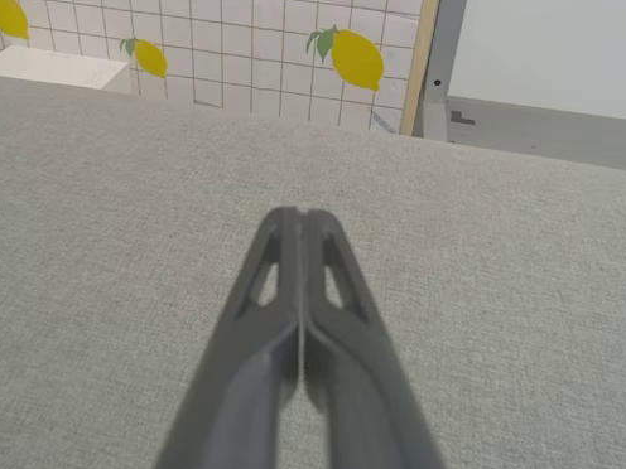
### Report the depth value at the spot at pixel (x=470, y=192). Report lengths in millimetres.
400 mm

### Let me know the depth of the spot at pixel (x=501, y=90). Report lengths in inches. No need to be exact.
42 in

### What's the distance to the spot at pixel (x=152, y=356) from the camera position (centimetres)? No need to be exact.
28 cm

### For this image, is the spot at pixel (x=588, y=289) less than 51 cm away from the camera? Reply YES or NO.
YES

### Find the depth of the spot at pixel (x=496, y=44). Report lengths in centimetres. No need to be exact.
102 cm

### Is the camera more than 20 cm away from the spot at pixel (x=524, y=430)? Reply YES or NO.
YES

